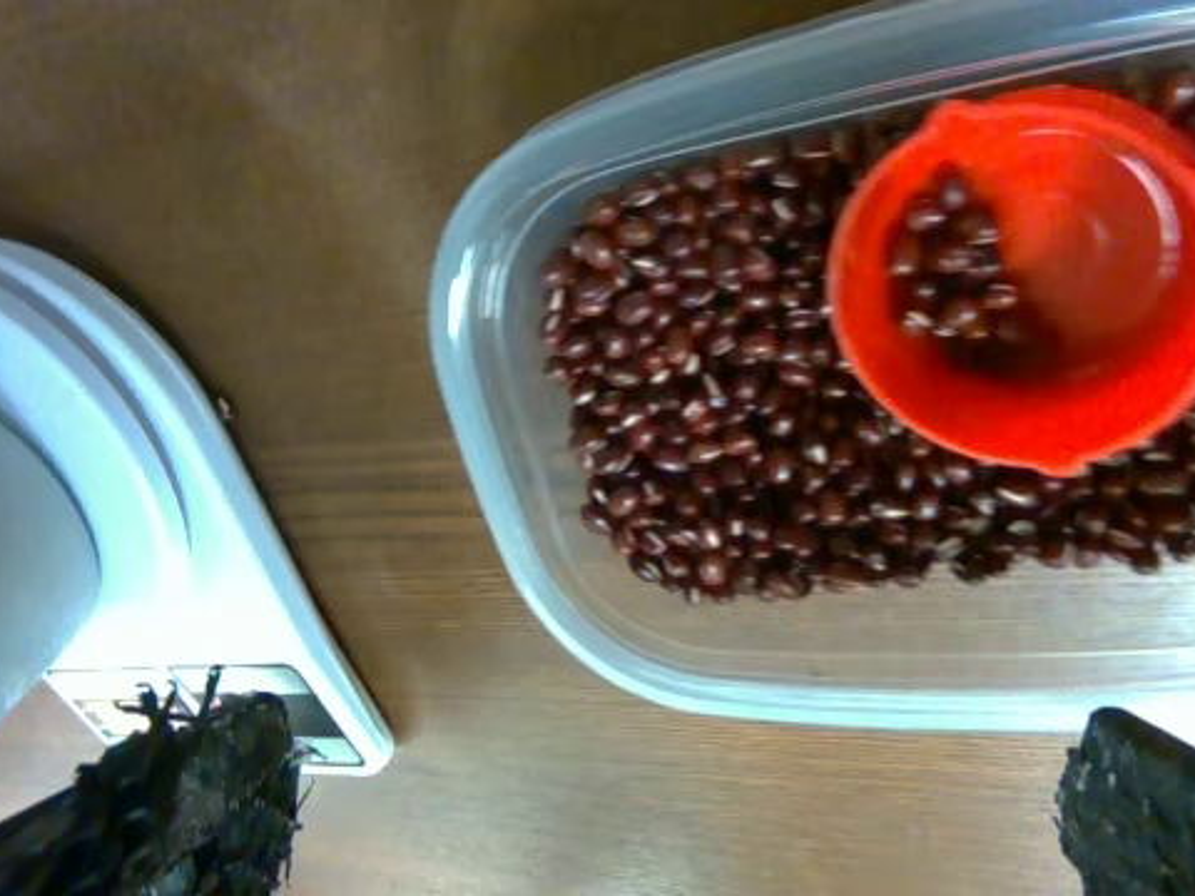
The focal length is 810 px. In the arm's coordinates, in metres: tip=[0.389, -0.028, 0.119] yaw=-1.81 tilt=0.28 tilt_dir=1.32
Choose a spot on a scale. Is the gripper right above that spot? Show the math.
Scale: pixel (28, 339)
Spot straight below the gripper: (804, 456)
Error right in the picture ≈ -0.227 m
Error up in the picture ≈ 0.003 m
Picture right, in the arm's axes = (cos(yaw), sin(yaw)) = (cos(-1.81), sin(-1.81)) = (-0.237, -0.972)
Picture up, in the arm's axes = (-sin(yaw), cos(yaw)) = (0.972, -0.237)
Move = error right × picture right + error up × picture up = -0.227 × (-0.237, -0.972) + 0.003 × (0.972, -0.237) = (0.057, 0.220) m
Target = tip + move = (0.389, -0.028) + (0.057, 0.220) = (0.446, 0.192) m
Length of the move = √(0.057² + 0.220²) = 0.227 m
Lined up (within 0.02 m)? 0.227 ≥ 0.02, so no
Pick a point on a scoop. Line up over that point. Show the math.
Scoop: pixel (1161, 252)
Spot straight below the gripper: (804, 456)
Error right in the picture ≈ 0.055 m
Error up in the picture ≈ 0.046 m
Picture right, in the arm's axes = (cos(yaw), sin(yaw)) = (cos(-1.81), sin(-1.81)) = (-0.237, -0.972)
Picture up, in the arm's axes = (-sin(yaw), cos(yaw)) = (0.972, -0.237)
Move = error right × picture right + error up × picture up = 0.055 × (-0.237, -0.972) + 0.046 × (0.972, -0.237) = (0.032, -0.064) m
Target = tip + move = (0.389, -0.028) + (0.032, -0.064) = (0.421, -0.092) m
Length of the move = √(0.032² + (-0.064)²) = 0.072 m
Lined up to begin with (within 0.02 m)? 0.072 ≥ 0.02, so no
